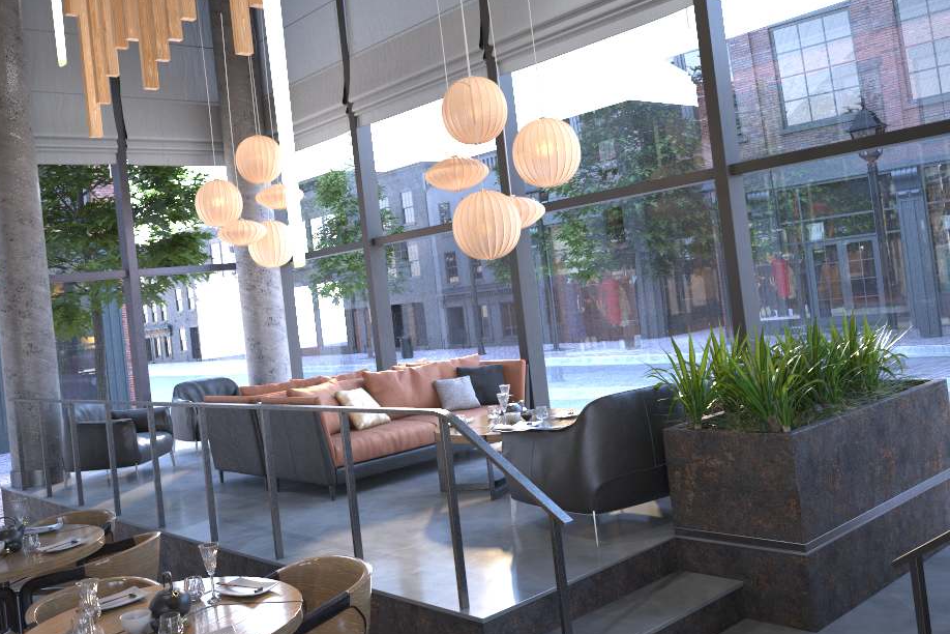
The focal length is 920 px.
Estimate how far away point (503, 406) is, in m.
6.120
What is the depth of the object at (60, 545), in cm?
498.8
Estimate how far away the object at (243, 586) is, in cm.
383.1
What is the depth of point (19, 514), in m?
5.323
